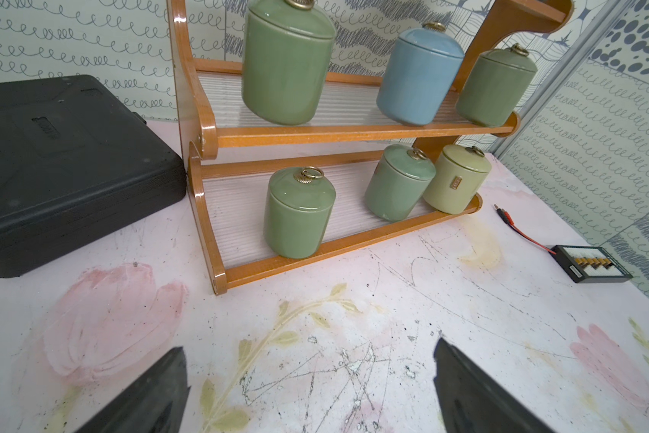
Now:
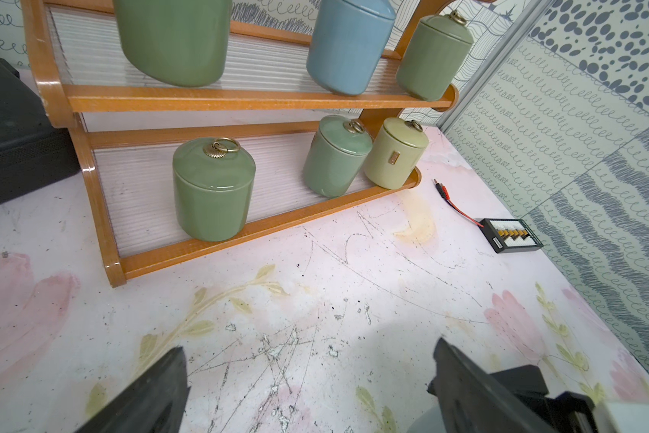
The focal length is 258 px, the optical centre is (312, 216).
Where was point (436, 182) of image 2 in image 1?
[497, 208]
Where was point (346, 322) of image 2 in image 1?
[420, 344]
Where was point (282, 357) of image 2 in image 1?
[362, 372]
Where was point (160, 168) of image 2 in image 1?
[243, 195]
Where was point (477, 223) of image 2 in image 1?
[549, 249]
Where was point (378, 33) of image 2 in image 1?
[447, 70]
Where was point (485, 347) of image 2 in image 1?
[576, 384]
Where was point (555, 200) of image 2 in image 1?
[642, 227]
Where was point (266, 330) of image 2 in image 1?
[344, 345]
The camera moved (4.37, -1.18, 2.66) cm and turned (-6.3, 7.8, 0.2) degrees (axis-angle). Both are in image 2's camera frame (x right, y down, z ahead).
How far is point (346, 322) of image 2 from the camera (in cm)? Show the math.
In image 1: (420, 344)
Lens distortion: small, but non-square pixels can throw off triangulation
Estimated depth ≈ 30.5 cm
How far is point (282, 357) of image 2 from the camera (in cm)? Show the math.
In image 1: (362, 372)
Lens distortion: small, but non-square pixels can throw off triangulation
Estimated depth ≈ 25.9 cm
